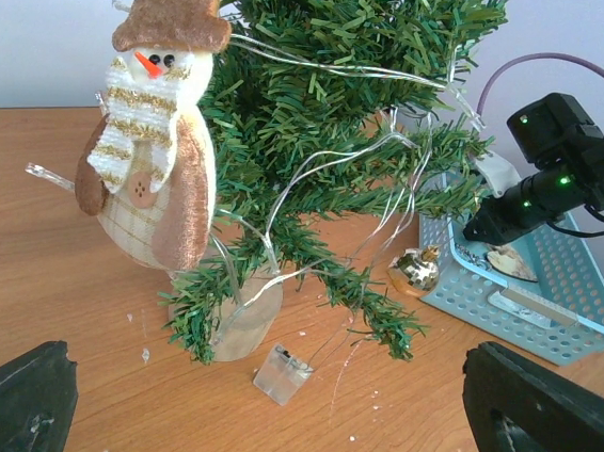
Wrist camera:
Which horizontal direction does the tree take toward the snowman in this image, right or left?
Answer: left
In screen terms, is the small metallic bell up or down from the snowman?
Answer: down
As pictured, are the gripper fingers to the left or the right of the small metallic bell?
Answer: left
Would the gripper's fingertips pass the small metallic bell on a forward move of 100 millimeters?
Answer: no
